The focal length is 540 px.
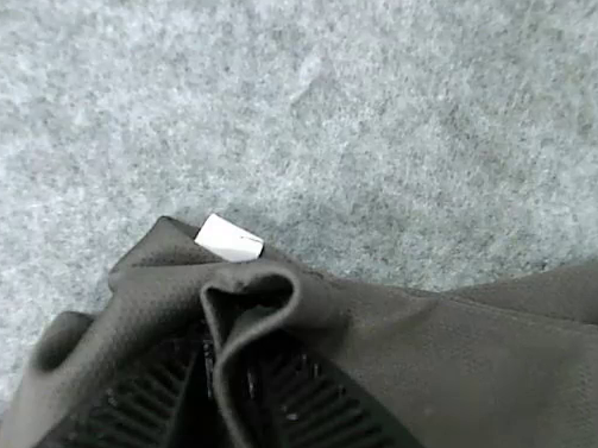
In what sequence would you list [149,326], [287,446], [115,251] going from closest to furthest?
[287,446] < [149,326] < [115,251]

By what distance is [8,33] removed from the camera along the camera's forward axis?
12.3cm

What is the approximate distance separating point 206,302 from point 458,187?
0.237ft

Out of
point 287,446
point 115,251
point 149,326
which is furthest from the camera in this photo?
point 115,251

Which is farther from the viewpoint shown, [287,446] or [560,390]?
[560,390]

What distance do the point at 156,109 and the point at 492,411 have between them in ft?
0.363

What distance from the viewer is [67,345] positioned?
112 mm

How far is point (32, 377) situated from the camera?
0.106m

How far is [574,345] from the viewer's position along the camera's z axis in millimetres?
140

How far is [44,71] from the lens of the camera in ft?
0.408

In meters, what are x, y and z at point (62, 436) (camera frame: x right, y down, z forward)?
(-0.038, 0.034, 0.085)

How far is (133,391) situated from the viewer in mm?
97

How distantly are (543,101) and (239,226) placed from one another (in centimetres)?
8.4

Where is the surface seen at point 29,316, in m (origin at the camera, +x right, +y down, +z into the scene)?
(-0.066, 0.023, 0.127)

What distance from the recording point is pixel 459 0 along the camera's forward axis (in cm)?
14.1

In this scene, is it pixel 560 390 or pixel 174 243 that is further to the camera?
pixel 560 390

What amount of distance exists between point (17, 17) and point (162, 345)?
83mm

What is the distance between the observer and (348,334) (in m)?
0.130

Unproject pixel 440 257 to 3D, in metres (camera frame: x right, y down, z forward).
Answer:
(0.036, 0.009, 0.142)

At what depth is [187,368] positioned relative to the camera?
105 millimetres

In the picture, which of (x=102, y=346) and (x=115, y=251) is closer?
(x=102, y=346)

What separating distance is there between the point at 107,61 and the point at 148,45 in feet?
0.034
